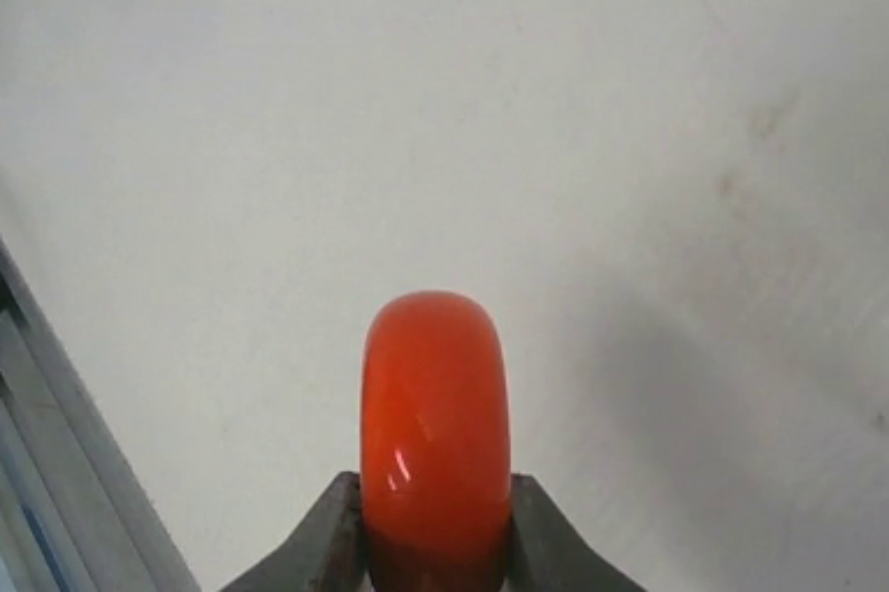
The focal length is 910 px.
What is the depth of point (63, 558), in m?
0.331
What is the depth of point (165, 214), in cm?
29.5
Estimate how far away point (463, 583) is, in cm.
12.1
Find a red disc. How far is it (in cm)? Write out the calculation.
Pixel: (437, 465)
Edges: (363, 458), (509, 458)
Apparent size = 509 - 363 = 146 px
Actual size: about 1.9 cm
Distance from the camera = focal length * actual size / apparent size = 910 * 1.9 / 146 = 11.8 cm
